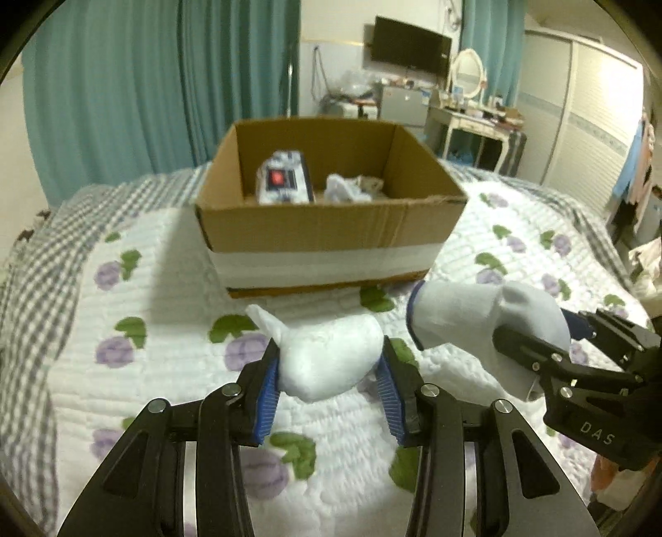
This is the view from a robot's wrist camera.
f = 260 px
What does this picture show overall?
Two black grippers handle white items near an open cardboard box on a bed in a bedroom.

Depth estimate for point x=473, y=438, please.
6.1 centimeters

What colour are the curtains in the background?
The curtains are teal.

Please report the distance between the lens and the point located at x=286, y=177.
19.5 centimeters

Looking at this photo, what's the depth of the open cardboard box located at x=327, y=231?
17.6 centimeters

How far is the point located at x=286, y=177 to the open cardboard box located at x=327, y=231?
6.3 centimeters

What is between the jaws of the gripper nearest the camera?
A white, bundled-up soft item with a loose end is between the jaws.

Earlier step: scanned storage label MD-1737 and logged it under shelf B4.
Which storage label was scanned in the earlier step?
MD-1737

